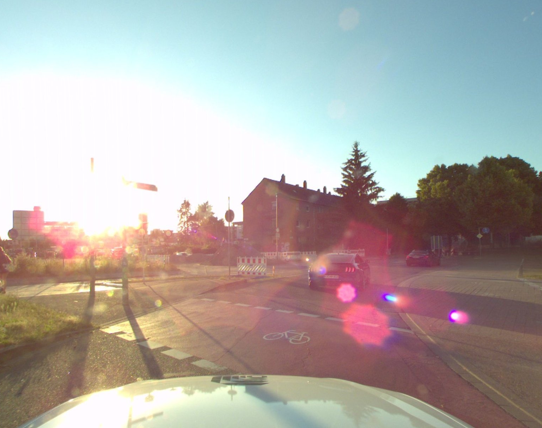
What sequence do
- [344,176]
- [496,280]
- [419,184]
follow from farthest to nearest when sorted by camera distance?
1. [419,184]
2. [344,176]
3. [496,280]

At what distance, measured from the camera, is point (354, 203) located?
193ft

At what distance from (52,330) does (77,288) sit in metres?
8.91

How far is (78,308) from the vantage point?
8218 millimetres

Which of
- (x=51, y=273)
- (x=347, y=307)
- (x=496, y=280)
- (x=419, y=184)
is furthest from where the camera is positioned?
(x=419, y=184)

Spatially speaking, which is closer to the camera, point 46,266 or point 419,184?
point 46,266

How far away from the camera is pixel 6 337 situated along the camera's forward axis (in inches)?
187

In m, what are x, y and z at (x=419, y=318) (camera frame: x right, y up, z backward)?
(3.26, -2.31, -7.85)

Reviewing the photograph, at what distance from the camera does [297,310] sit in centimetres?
856

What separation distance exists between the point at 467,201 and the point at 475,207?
2044 mm

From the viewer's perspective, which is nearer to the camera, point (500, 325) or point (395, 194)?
point (500, 325)

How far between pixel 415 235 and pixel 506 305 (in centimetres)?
6900

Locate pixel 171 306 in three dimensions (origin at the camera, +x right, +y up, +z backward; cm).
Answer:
(-270, -247, -886)

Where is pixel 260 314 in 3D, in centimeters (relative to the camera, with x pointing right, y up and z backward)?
(-27, -232, -784)

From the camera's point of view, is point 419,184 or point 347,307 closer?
point 347,307

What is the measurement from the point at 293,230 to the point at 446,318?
47404 mm

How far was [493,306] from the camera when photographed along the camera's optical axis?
9.25 metres

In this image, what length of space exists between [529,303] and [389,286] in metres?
4.91

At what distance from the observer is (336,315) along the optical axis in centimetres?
791

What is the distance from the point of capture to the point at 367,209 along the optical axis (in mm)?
59010

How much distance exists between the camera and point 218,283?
43.8 feet

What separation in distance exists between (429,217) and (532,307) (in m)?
56.6

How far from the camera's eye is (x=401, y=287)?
1358 cm
